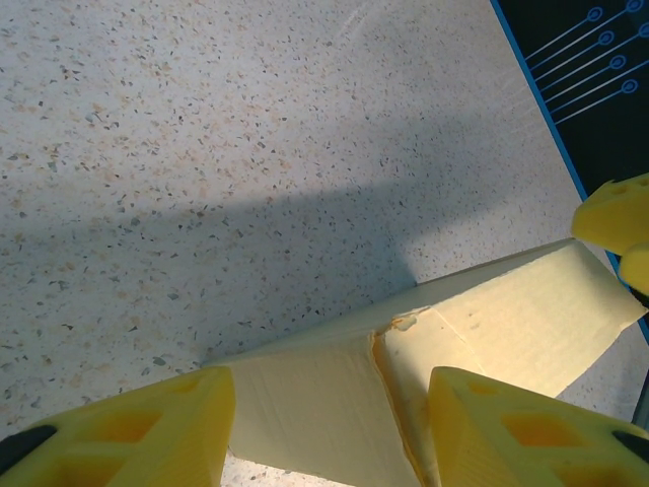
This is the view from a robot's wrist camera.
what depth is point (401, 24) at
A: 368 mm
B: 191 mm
A
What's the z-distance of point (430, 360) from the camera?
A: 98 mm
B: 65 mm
A
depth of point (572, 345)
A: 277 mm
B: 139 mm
B
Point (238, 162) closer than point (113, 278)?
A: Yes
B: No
B
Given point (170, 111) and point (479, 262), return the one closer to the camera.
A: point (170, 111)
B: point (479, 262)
A
